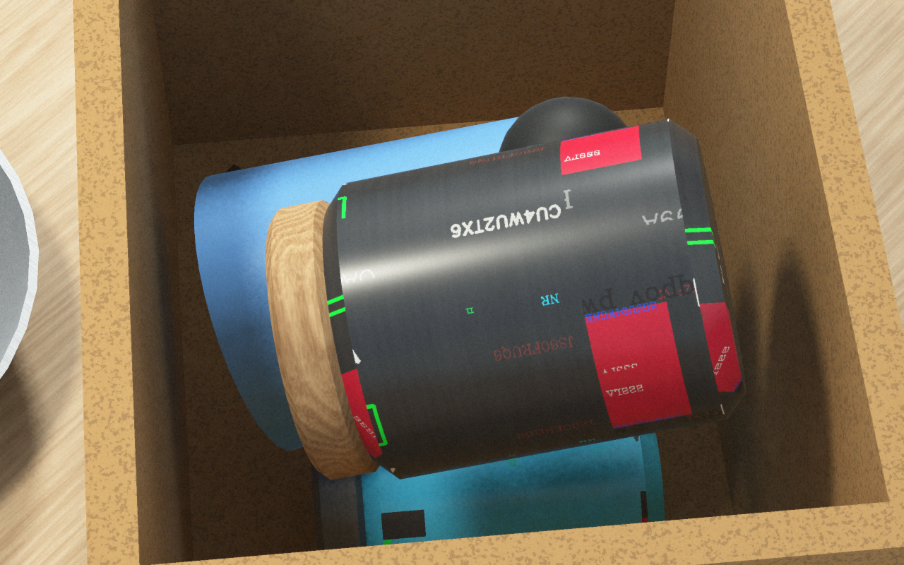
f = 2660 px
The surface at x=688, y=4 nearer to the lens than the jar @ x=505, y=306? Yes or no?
no
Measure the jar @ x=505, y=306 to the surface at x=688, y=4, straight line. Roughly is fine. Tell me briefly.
Estimated: 25 cm.
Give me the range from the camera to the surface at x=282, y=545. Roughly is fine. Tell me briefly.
Close to 86 cm.
